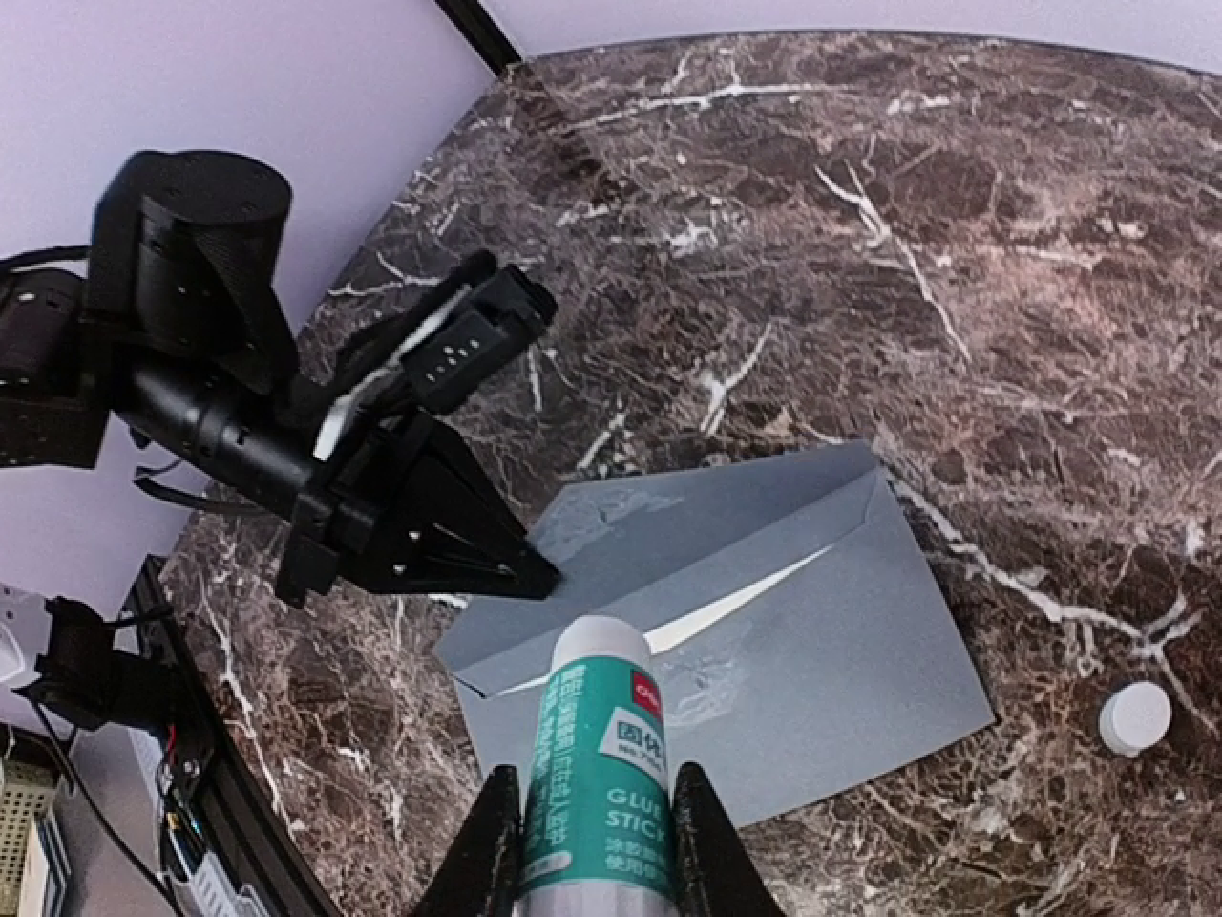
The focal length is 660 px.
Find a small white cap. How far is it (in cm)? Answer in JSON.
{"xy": [596, 635], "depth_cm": 12.0}
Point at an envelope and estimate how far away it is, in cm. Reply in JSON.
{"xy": [812, 663], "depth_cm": 23.4}
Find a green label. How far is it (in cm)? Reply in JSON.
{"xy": [600, 793], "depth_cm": 8.1}
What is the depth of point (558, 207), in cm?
47.8
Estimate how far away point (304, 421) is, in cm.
23.1
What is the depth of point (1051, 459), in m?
0.230
